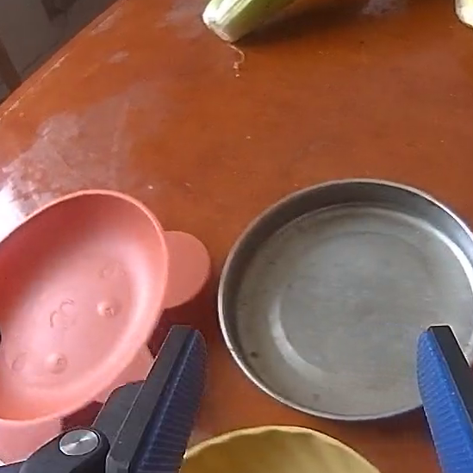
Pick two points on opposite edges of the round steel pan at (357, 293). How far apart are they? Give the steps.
Real size ≈ 13.7 cm
Opposite edges: (259, 386), (448, 209)
Size in pixels = √((448 - 259)² + (386 - 209)²) = 259 px
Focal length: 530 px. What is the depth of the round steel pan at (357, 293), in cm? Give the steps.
Distance from the camera = focal length × real size / size in pixels = 530 × 13.7 / 259 = 28.0 cm
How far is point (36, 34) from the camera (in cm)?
113.9
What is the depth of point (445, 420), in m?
0.093
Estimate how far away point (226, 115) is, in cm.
38.6
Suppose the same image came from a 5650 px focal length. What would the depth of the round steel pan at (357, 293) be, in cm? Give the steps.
Distance from the camera = focal length × real size / size in pixels = 5650 × 13.7 / 259 = 298.9 cm
